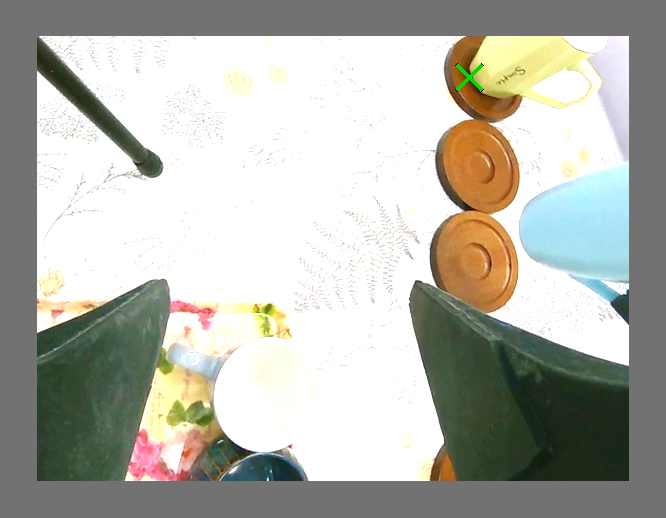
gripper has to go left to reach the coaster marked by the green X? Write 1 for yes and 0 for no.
0
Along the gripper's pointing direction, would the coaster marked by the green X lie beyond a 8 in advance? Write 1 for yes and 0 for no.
1
